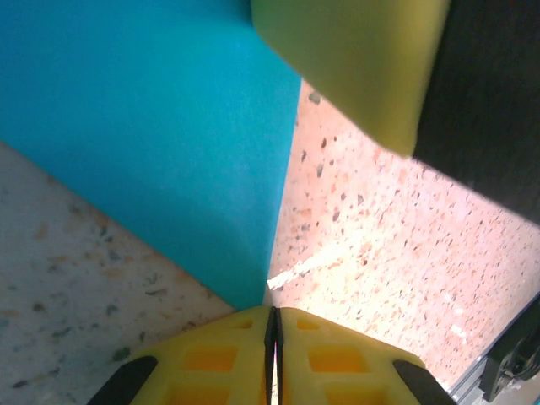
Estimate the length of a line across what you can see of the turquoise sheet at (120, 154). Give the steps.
Physical size ≈ 4.9 cm
Edges: (24, 154), (288, 154)
Size in pixels = 288 − 24 = 264 px
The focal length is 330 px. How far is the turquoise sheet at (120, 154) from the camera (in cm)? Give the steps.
Depth = focal length × physical size ÷ size in pixels = 330 × 4.9 ÷ 264 = 6.1 cm
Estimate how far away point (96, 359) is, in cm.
6.7
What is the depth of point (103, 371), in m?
0.07
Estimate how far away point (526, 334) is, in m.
0.27
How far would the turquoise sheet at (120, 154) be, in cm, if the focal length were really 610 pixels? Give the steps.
Depth = focal length × physical size ÷ size in pixels = 610 × 4.9 ÷ 264 = 11.3 cm
